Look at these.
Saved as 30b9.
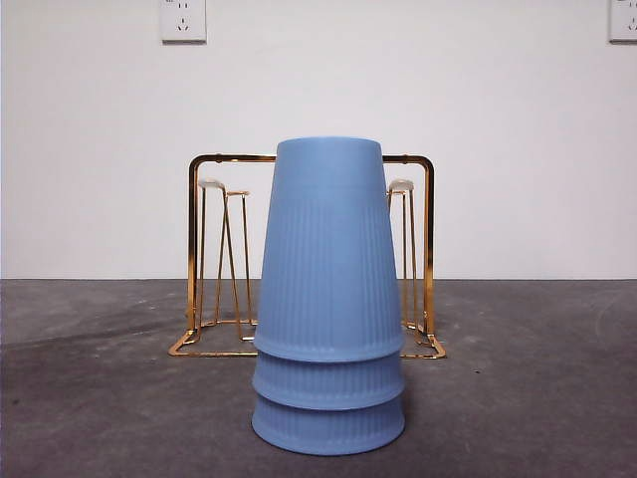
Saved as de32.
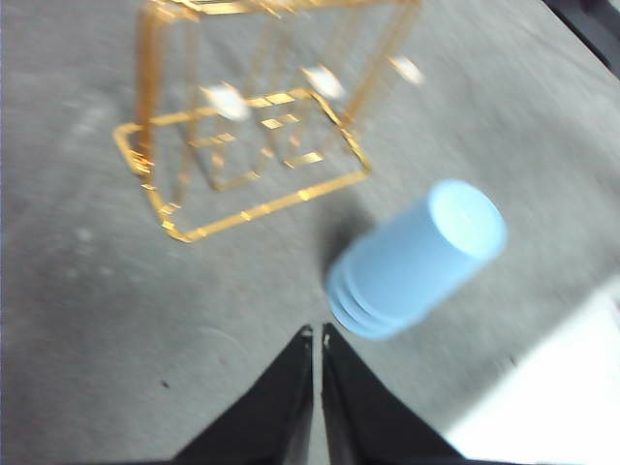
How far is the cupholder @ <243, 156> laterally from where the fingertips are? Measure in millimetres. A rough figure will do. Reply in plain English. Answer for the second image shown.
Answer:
It's 76 millimeters to the left.
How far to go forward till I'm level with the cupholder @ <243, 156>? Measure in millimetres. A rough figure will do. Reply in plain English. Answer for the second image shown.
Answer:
340 millimeters more.
